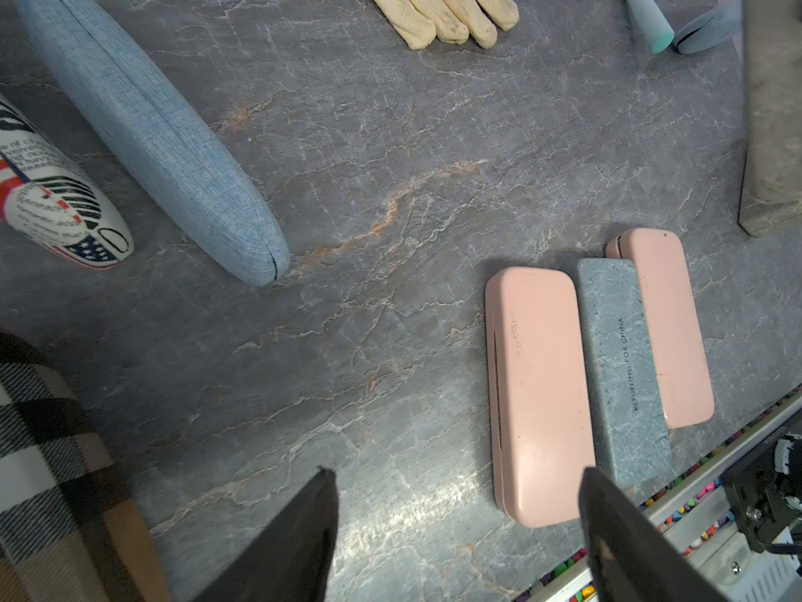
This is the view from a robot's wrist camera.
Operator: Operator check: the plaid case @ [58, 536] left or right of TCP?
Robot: left
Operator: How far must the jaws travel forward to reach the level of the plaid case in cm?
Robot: around 0.8 cm
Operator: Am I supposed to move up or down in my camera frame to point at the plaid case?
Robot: down
